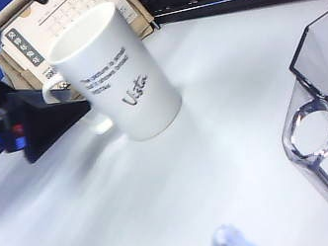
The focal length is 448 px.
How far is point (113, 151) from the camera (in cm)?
46.9
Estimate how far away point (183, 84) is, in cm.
47.9
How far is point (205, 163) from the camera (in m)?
0.370
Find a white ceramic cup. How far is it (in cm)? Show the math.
Location: (120, 83)
Edge pixels: (64, 32), (145, 139)
Span in pixels = √((145 - 64)² + (139 - 32)²) = 134 px
True span ≈ 13.3 cm
Depth = focal length × true span / span in pixels = 448 × 13.3 / 134 = 44.5 cm
